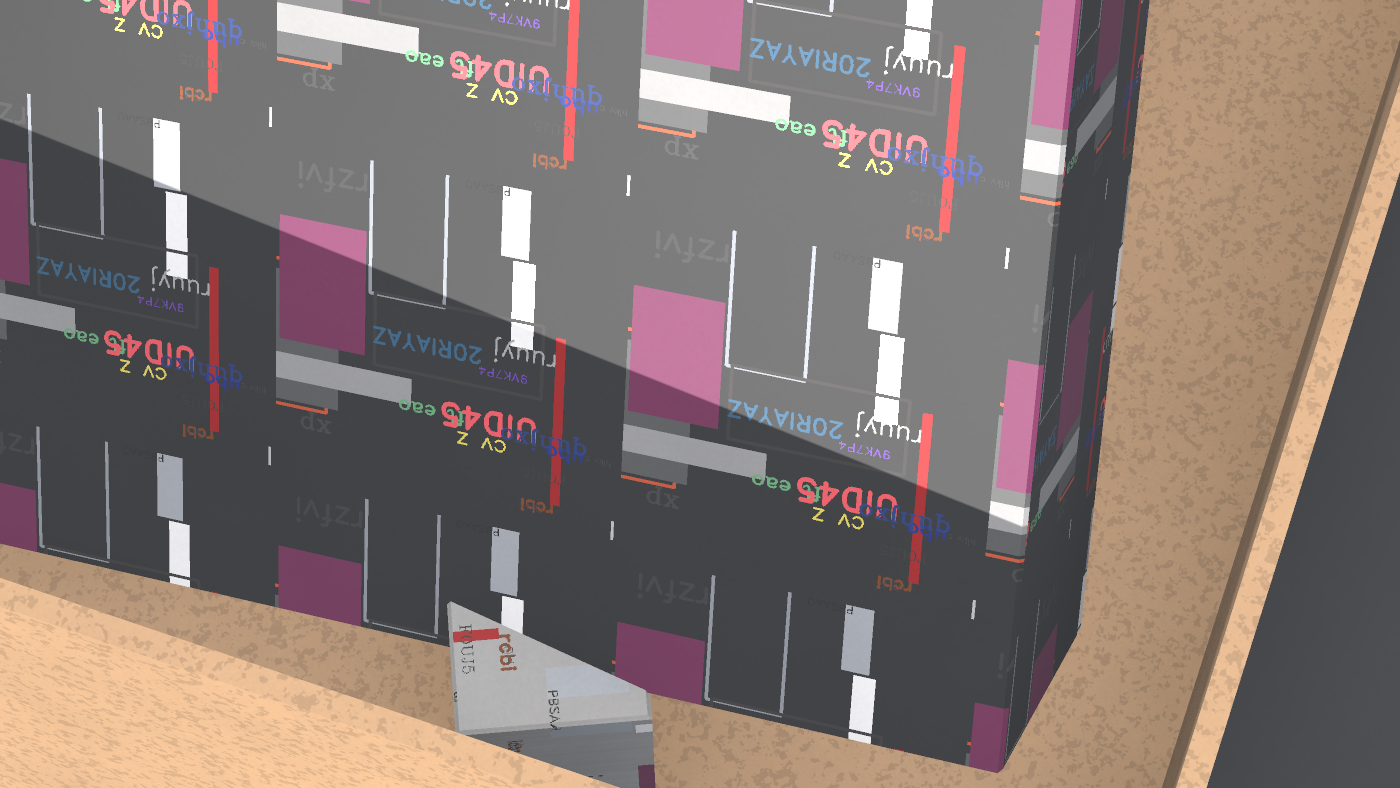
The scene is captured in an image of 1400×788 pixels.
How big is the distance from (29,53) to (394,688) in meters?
0.175

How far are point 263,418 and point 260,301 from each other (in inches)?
0.99

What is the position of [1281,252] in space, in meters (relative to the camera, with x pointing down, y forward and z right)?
(-0.032, 0.889, 0.132)

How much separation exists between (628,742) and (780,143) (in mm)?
137

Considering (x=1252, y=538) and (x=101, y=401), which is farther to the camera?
(x=101, y=401)

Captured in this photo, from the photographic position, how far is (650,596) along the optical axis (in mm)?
752

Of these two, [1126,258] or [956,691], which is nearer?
[956,691]

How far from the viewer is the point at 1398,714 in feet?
2.791

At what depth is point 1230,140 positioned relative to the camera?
90.0 cm

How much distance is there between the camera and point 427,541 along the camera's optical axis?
2.510ft

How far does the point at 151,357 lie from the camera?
0.769 metres

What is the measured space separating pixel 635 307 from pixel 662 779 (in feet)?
0.499

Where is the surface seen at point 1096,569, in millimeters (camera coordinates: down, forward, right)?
(39, 860, 87)

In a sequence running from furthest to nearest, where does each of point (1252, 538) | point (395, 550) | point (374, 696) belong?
point (374, 696), point (395, 550), point (1252, 538)

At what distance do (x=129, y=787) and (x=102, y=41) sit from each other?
147 millimetres

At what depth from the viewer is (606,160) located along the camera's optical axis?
716mm

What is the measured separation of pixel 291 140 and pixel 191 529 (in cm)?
9.1

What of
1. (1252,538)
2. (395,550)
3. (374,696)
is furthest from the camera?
(374,696)

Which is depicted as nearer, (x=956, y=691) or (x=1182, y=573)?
(x=956, y=691)

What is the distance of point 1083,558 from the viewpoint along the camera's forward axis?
0.779 meters

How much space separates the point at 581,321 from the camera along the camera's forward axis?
73.2 cm

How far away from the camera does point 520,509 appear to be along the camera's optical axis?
754 millimetres

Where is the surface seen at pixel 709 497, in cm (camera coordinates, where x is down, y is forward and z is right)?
(2.0, 73.9, 0.2)
